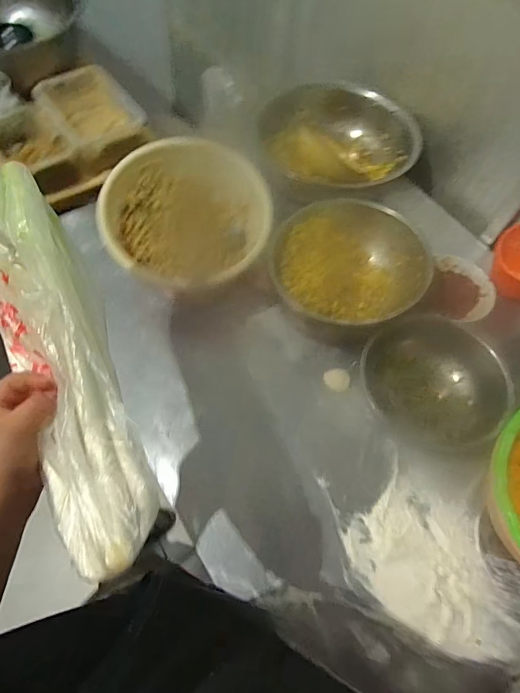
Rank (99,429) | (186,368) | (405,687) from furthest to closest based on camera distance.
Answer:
(186,368) → (405,687) → (99,429)

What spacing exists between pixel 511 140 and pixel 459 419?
1.745ft

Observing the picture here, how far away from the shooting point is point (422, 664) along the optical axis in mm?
510

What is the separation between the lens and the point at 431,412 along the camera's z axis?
67.7 cm

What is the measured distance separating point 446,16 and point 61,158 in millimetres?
832

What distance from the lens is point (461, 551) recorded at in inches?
22.74

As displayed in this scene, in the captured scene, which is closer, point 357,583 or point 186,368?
point 357,583

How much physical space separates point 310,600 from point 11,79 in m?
1.242

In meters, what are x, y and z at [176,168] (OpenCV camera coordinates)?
(-0.155, -0.327, 0.750)

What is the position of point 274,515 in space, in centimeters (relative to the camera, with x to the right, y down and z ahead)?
(2.1, 25.0, 58.9)

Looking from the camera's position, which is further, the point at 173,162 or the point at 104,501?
the point at 173,162

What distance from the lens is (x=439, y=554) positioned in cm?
57.1

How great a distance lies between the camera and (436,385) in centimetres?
70.0

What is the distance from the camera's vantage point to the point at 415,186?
0.973 m

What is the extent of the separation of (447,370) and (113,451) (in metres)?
0.587

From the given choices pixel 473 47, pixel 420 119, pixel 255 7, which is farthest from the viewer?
pixel 255 7

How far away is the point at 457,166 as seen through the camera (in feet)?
2.918

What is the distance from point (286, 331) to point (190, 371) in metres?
0.184

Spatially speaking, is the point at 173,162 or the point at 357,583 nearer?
the point at 357,583

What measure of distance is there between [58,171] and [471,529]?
41.81 inches

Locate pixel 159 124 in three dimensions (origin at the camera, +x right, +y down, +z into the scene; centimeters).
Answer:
(-48.6, -106.9, 197.8)

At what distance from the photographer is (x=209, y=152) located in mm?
758

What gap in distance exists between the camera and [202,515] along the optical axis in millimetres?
590
